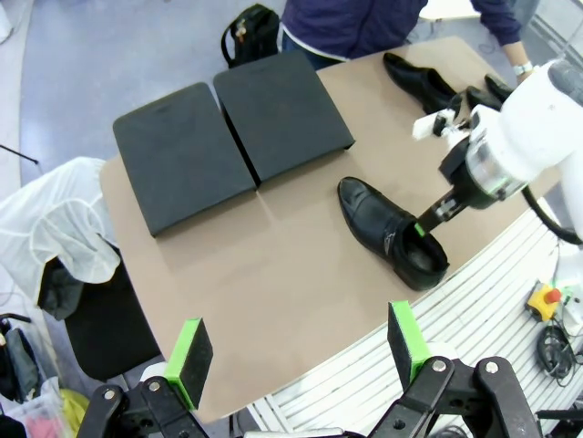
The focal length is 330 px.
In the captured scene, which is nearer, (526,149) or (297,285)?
(526,149)

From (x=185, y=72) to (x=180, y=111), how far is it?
1729mm

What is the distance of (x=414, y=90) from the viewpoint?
75.4 centimetres

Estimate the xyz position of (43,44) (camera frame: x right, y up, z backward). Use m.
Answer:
(-2.481, 1.783, -2.205)

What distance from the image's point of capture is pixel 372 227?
1.977 ft

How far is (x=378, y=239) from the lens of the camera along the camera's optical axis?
0.591 m

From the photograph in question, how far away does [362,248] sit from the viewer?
0.635m

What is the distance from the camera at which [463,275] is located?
76.6 cm

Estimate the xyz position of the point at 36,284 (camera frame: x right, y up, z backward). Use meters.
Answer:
(-0.870, -0.198, -0.862)

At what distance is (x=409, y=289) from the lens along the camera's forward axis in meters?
0.609

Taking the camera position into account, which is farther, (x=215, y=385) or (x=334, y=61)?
(x=334, y=61)

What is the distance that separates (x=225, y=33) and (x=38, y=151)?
4.941 feet

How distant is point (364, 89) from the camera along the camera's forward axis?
0.790 m

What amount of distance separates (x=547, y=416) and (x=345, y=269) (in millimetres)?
589

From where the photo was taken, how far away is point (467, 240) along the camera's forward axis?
65.4 cm

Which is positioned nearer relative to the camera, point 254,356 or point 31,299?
point 254,356

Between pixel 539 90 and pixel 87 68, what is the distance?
2.824 m
